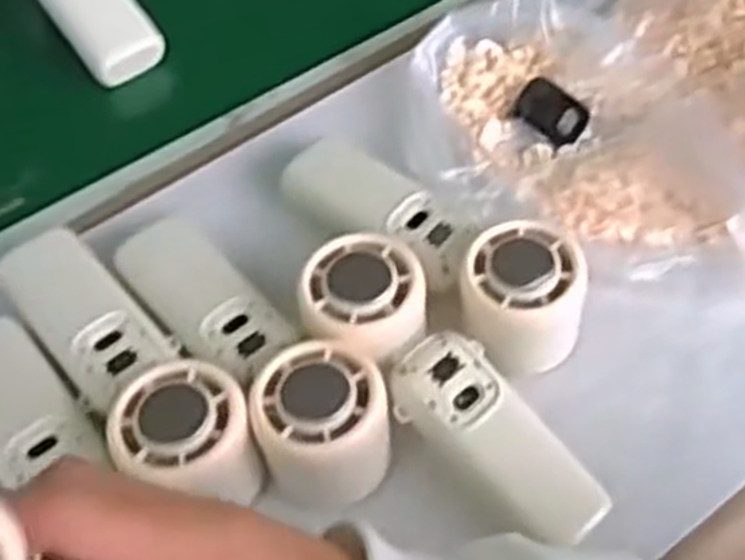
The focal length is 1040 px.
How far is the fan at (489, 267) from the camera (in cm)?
49.9
